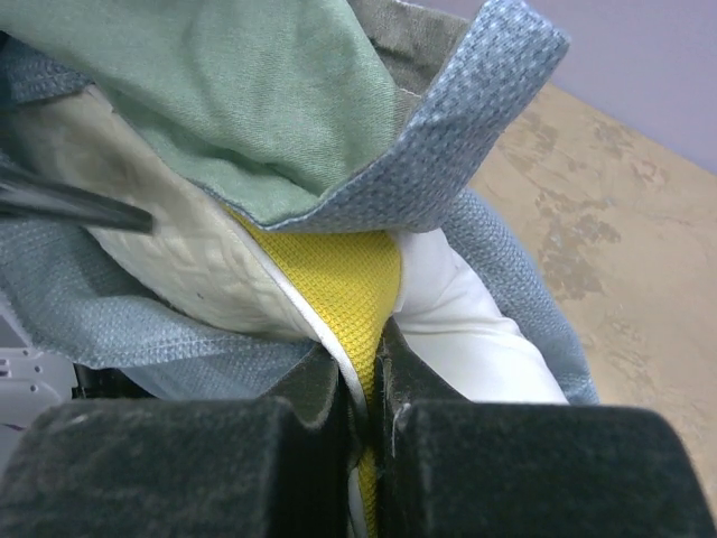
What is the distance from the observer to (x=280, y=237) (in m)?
0.115

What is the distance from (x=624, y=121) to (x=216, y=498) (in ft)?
2.684

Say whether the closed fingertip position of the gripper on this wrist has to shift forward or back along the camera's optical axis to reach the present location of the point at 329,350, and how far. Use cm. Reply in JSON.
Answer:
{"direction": "back", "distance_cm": 5.0}

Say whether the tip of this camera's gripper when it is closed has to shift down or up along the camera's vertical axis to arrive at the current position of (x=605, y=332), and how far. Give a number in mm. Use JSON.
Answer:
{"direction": "down", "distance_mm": 58}

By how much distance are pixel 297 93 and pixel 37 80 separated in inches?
3.36

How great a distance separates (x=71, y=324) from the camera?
14.5 cm

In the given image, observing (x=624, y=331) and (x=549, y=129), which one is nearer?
(x=624, y=331)

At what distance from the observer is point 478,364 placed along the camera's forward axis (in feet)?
0.480

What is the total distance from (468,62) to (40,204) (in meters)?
0.099

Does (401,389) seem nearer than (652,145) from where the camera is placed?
Yes

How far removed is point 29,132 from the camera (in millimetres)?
143

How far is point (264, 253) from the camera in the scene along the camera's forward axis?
0.112 metres

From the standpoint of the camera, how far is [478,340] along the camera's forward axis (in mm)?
151

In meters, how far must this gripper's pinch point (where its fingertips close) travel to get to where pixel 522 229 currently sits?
0.532

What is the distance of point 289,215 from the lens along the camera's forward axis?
0.107 m

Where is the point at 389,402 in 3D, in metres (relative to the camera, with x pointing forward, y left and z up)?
(0.077, -0.004, -0.022)

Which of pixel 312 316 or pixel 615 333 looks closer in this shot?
pixel 312 316

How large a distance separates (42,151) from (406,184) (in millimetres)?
130

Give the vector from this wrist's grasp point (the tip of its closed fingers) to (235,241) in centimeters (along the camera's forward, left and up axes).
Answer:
(-3.2, 3.4, 2.5)

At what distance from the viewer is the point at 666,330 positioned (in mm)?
562

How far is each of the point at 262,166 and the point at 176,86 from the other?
32 millimetres

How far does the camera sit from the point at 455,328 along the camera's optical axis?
15.2cm

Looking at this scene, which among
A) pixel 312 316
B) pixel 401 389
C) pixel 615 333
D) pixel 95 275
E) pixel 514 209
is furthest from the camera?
pixel 514 209

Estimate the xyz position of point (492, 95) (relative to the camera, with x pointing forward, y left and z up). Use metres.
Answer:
(0.085, -0.025, 0.035)

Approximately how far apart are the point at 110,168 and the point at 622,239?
64.7cm

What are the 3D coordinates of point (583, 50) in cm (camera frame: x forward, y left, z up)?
(65.0, -32.5, 33.5)

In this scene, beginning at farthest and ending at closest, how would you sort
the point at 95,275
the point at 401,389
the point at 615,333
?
1. the point at 615,333
2. the point at 95,275
3. the point at 401,389
